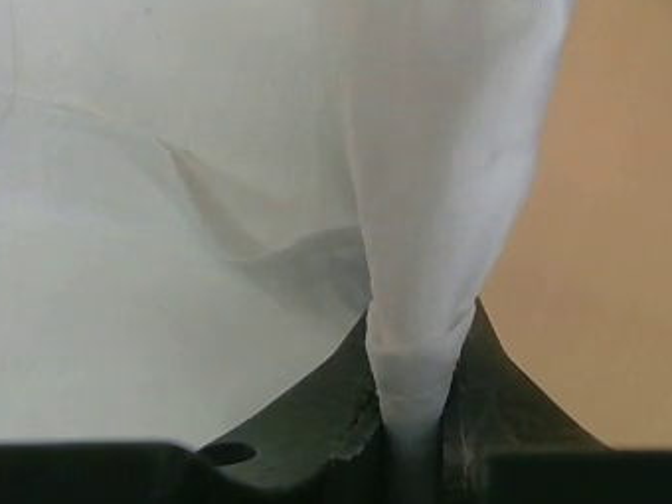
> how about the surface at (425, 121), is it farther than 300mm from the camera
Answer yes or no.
No.
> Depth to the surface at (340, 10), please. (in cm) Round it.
Maybe 24cm.
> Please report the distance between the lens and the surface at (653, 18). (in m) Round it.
Roughly 0.29m from the viewpoint.
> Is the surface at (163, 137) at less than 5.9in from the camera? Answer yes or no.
No.
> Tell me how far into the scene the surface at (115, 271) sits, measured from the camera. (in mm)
Looks like 243mm.
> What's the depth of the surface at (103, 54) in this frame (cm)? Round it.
22cm from the camera.
